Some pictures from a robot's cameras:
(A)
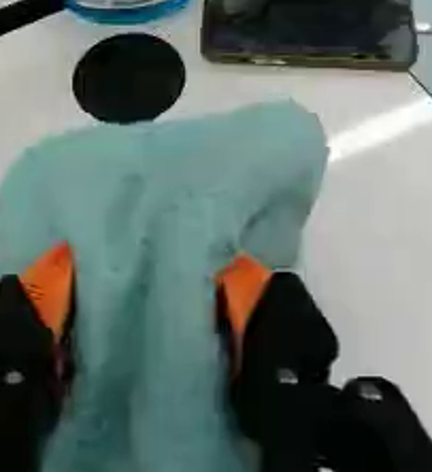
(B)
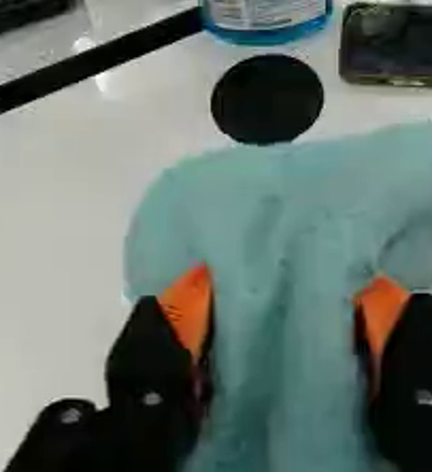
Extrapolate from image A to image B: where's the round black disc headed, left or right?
Right.
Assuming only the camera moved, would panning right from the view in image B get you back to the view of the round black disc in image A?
Yes.
